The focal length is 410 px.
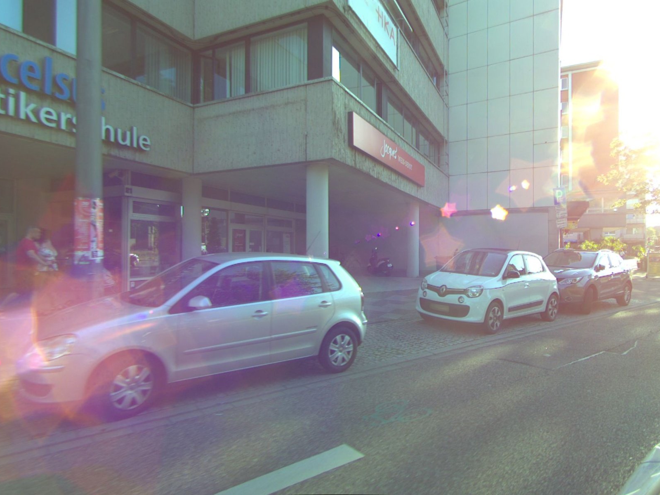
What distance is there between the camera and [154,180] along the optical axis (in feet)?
42.1

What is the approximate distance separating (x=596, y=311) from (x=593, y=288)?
1.84ft

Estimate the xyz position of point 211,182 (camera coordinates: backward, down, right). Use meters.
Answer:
(-14.37, -2.20, -4.14)

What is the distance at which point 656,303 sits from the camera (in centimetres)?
1181

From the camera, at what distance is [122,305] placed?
4.10 metres

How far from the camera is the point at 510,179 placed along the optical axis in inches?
859

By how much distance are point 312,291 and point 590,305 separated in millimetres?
8519

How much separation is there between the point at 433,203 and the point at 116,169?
14.6 m

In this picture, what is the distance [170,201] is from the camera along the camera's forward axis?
1340 centimetres

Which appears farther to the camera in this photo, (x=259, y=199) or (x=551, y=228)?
(x=551, y=228)

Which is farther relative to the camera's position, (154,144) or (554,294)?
(154,144)

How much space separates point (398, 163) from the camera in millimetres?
14489

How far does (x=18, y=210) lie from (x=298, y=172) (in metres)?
9.43

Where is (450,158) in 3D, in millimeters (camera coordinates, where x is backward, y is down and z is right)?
(-23658, -5000, 7028)

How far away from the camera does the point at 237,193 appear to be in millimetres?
16318

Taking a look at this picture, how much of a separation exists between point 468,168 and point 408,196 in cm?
690

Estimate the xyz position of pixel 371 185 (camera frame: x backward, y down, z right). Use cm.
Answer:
(-1492, -219, 151)

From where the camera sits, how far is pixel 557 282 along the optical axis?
9.12m

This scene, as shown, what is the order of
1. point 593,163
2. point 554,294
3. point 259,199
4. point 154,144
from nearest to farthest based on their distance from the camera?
point 554,294
point 154,144
point 259,199
point 593,163

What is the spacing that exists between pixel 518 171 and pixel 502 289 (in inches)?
637

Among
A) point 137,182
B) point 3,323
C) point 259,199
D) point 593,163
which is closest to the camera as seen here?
point 3,323

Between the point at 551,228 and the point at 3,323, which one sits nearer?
the point at 3,323

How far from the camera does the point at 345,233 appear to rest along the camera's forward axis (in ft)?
89.6
